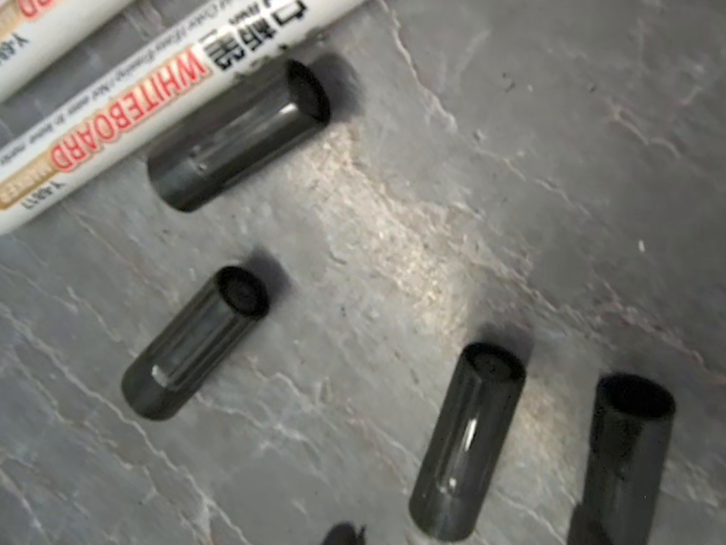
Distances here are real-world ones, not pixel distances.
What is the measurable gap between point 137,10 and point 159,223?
4.2cm

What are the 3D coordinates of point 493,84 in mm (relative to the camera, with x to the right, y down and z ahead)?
(24, -31, 109)

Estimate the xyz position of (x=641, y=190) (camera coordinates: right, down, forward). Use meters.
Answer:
(0.049, -0.013, 0.104)

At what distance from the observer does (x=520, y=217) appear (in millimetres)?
114

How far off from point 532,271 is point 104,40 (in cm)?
9.8

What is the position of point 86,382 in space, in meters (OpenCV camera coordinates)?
(-0.064, 0.023, 0.169)

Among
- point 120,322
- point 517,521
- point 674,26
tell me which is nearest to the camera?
point 674,26

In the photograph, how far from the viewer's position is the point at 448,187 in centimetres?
11.8

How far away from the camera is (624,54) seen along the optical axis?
0.10 metres

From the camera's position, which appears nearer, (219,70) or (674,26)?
(674,26)

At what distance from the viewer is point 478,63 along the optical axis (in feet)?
0.36

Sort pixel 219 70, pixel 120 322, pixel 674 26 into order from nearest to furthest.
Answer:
pixel 674 26, pixel 219 70, pixel 120 322

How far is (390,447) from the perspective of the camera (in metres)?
0.14

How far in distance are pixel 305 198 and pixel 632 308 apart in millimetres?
66

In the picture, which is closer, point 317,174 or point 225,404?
point 317,174

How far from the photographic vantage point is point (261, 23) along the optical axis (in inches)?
4.26

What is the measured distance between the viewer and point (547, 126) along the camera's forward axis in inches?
4.23

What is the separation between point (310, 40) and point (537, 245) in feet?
0.18

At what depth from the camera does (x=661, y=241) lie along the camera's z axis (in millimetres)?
106

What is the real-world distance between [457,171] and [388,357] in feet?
0.13

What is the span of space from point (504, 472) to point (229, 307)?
0.06 metres

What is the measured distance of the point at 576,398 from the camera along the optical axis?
0.400 ft

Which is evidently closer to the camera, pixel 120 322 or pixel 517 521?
pixel 517 521
